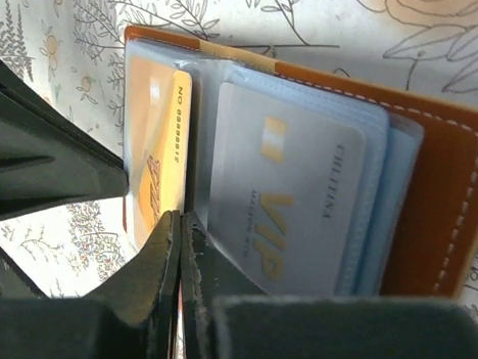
how much do we shift the wrist sideways to center the fingers on the brown card holder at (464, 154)
I need it in inches.

right 2.5

How far is the brown card holder from me, looking through this camera? I need it in inches.

3.9

